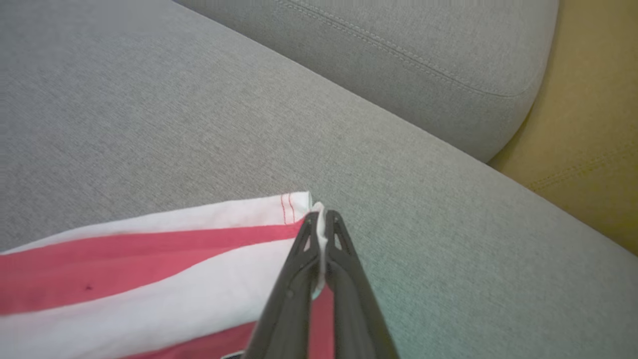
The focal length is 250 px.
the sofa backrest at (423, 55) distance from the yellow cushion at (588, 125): 19.4 centimeters
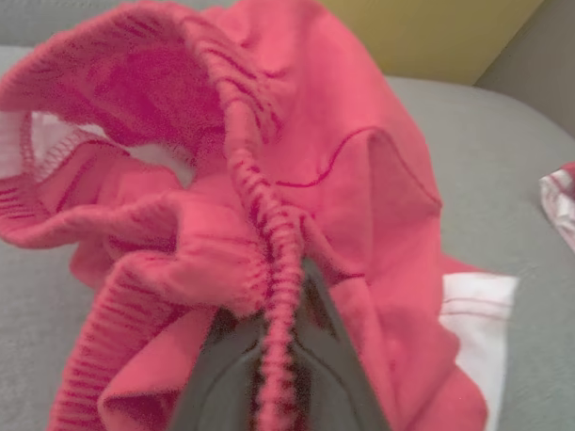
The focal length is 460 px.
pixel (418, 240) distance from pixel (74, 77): 9.6 centimeters
